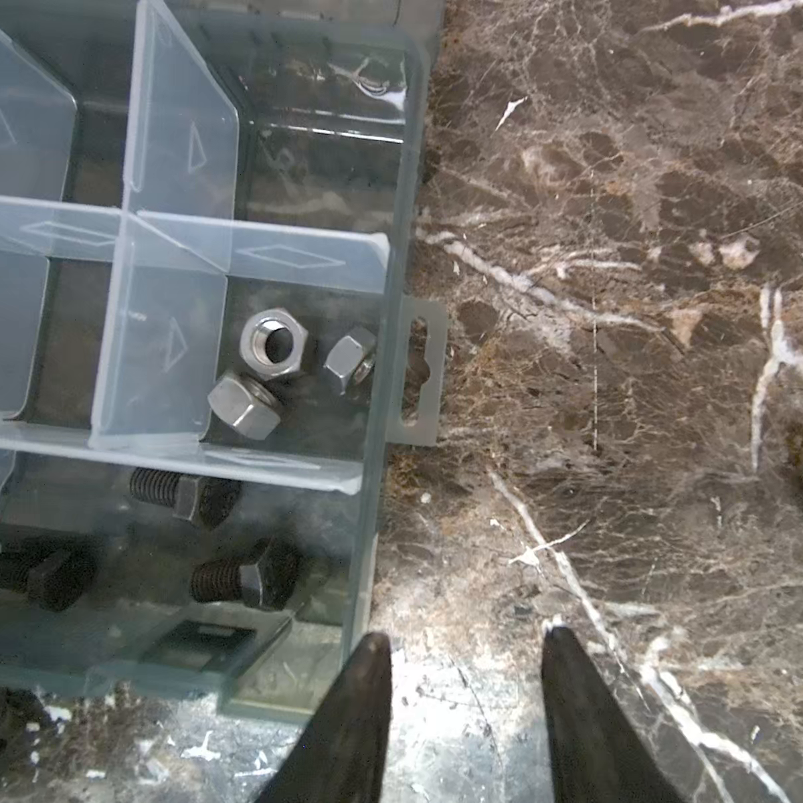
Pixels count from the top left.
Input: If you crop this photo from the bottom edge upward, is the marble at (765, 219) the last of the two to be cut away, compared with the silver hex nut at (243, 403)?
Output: yes
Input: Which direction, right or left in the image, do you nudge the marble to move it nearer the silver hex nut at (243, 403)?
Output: left
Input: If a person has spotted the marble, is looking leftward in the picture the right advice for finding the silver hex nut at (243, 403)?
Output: yes
